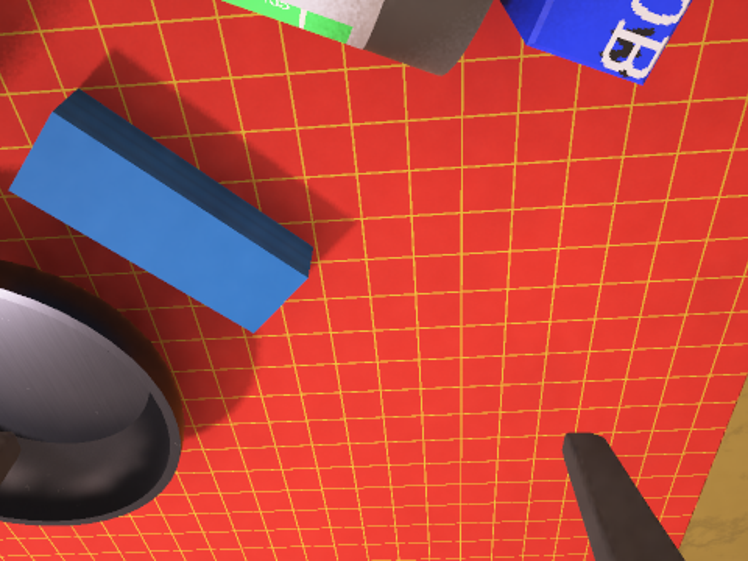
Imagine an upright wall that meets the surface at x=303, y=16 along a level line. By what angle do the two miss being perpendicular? Roughly 55°
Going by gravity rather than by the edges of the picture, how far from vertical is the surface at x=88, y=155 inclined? Roughly 90°
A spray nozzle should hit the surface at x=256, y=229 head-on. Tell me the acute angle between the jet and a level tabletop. Roughly 0°
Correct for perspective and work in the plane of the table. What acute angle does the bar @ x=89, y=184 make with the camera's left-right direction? Roughly 40°
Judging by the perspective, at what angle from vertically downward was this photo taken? Roughly 37°
